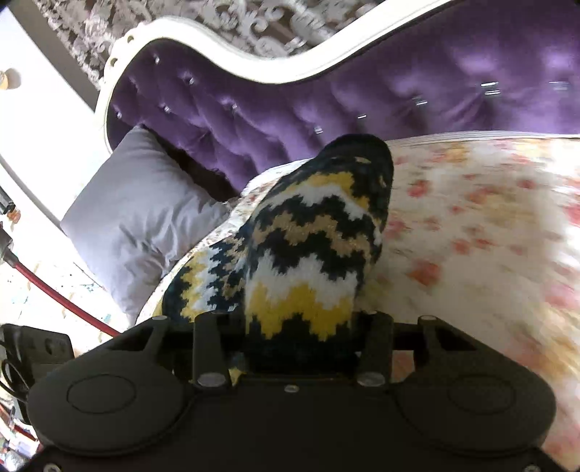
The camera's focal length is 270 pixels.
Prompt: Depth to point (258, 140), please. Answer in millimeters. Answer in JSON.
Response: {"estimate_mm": 525}

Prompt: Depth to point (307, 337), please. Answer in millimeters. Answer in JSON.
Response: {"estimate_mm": 86}

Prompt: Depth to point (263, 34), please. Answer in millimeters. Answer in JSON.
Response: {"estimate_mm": 371}

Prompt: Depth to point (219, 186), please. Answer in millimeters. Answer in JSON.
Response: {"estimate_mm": 635}

